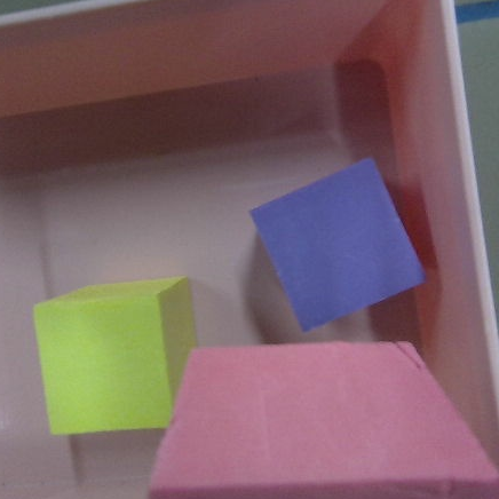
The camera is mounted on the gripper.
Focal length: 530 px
Input: What gripper opening do I need for the purple block at column 341, row 251? Tell me briefly.
Output: Approximately 6.0 cm.
Input: Estimate how far from the lens the purple block at column 341, row 251 is. Answer in a sentence.
Output: It's about 23.8 cm away.
